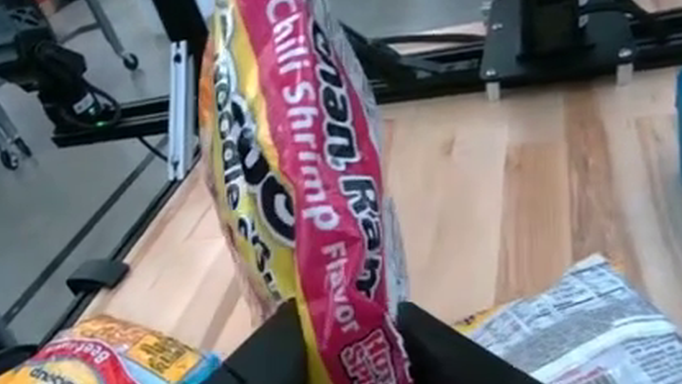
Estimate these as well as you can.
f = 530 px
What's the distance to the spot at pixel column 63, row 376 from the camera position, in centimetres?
About 29.0 centimetres from the camera.
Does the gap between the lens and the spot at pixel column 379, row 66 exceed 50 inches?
no
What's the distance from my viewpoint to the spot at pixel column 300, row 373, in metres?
0.076 metres, roughly.
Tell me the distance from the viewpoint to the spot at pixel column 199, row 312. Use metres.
Somewhere near 0.380 metres.
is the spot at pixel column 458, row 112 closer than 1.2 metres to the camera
yes
